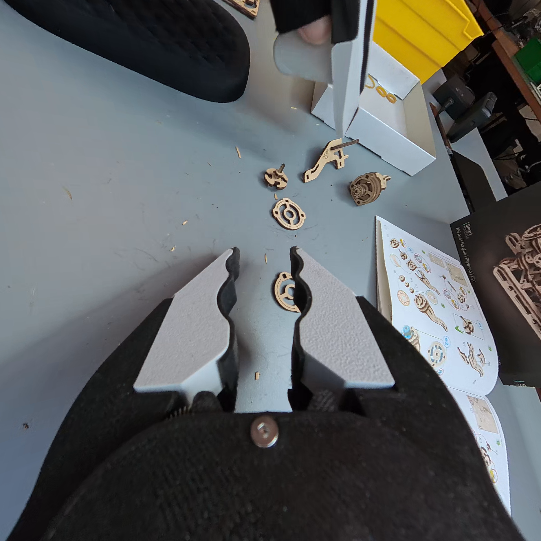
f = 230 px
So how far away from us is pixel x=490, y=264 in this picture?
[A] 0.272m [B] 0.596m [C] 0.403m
[A]
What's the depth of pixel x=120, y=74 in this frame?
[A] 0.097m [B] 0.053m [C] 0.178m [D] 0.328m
[C]
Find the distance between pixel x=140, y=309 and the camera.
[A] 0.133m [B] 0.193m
[A]
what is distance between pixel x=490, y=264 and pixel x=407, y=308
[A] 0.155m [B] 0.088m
[A]
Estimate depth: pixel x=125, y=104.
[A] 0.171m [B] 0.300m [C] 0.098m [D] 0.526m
[A]
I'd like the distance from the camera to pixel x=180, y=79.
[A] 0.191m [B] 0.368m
[A]
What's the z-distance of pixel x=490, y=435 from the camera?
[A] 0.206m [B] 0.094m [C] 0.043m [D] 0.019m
[A]
